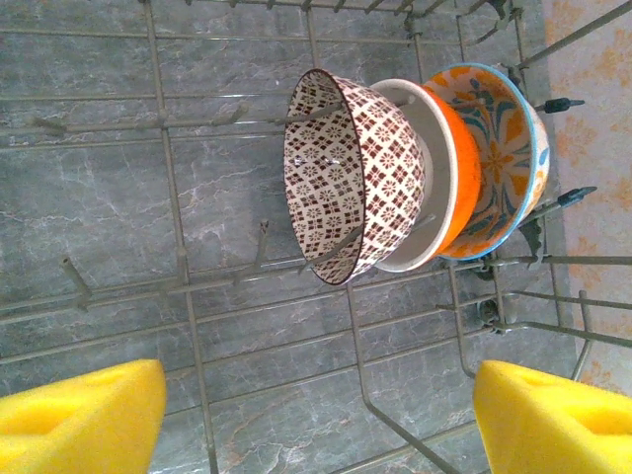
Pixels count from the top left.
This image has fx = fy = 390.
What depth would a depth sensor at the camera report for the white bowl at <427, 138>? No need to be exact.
21 cm
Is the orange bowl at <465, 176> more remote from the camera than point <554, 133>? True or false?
false
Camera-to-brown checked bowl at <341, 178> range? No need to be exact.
27 cm
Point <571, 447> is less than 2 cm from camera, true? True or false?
false
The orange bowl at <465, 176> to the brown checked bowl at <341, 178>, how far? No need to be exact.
9 cm
